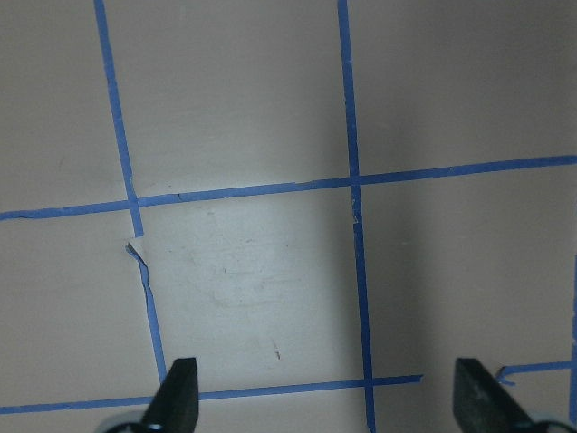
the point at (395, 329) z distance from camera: 19.1 in.
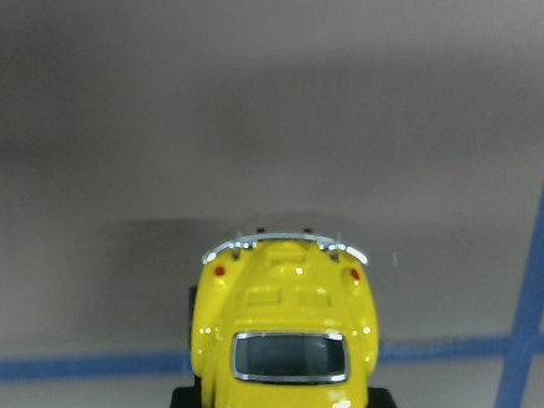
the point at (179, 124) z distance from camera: 6.8 in.
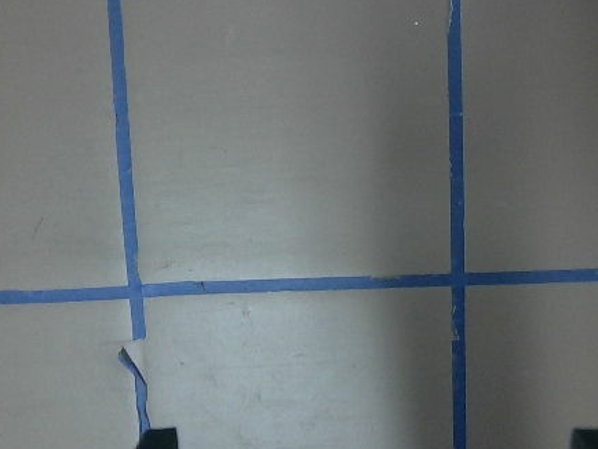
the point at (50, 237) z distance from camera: 19.2 in.
